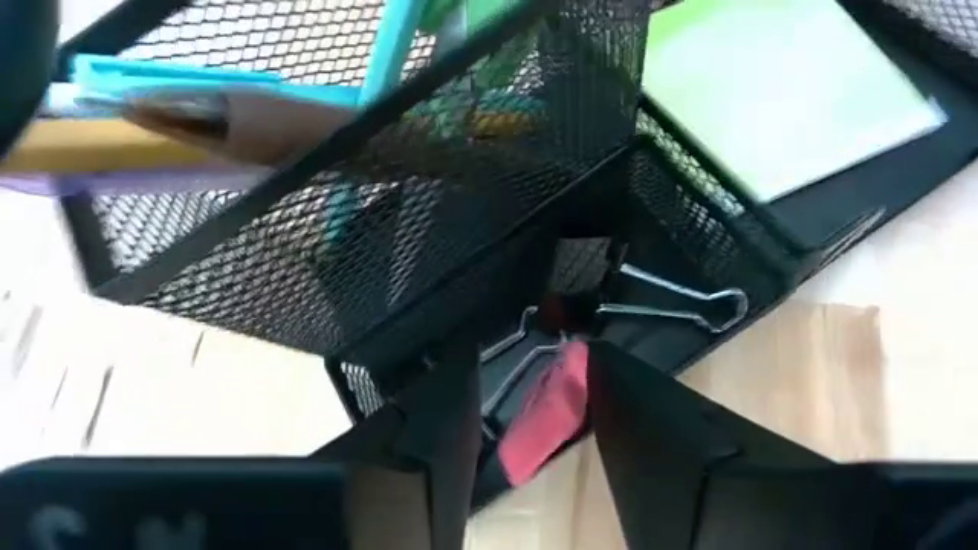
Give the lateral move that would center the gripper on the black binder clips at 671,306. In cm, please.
4.1 to the right
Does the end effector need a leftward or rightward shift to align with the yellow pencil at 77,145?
left
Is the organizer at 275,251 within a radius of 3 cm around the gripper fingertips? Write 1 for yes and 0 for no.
0
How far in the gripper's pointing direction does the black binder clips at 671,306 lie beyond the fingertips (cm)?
3.5
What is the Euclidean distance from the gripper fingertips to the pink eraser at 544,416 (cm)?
1.2
